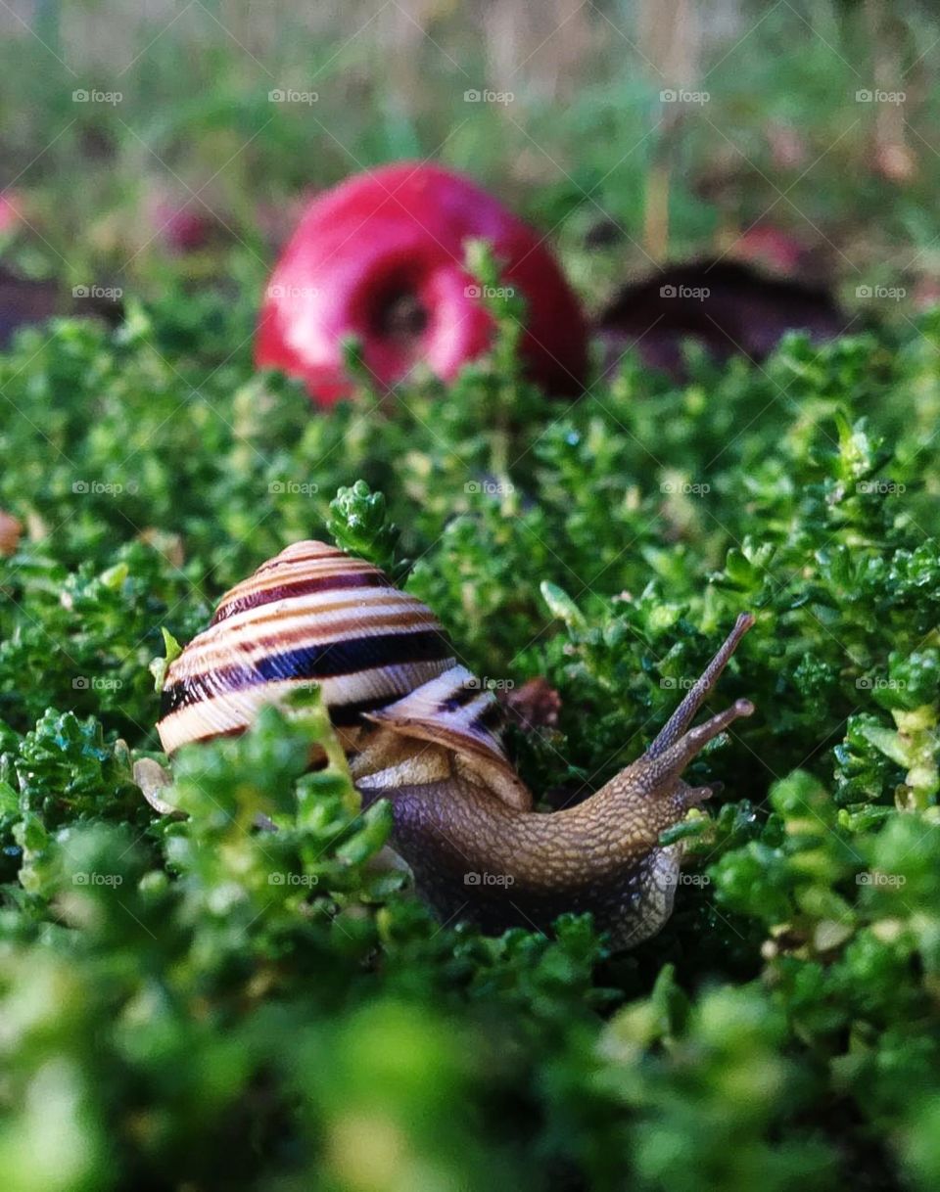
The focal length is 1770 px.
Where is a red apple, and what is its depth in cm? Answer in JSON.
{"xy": [410, 286], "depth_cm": 33.8}
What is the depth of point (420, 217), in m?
0.34
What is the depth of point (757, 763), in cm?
20.3
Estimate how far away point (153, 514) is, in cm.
28.7
